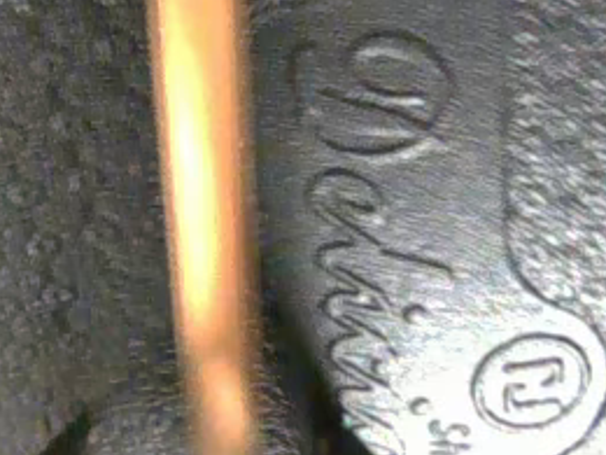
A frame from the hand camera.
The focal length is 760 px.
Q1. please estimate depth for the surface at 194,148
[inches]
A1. The camera is 3.1 inches from the surface at 194,148.

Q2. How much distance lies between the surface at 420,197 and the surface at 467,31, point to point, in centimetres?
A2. Looks like 1.9 centimetres.

